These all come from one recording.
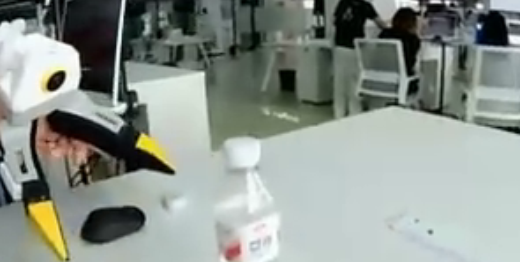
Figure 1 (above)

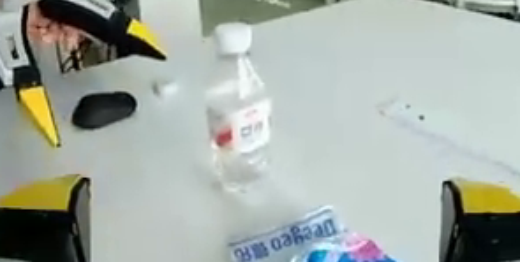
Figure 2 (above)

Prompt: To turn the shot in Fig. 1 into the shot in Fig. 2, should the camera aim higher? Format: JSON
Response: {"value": "no"}

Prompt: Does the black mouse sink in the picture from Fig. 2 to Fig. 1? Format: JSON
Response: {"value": "yes"}

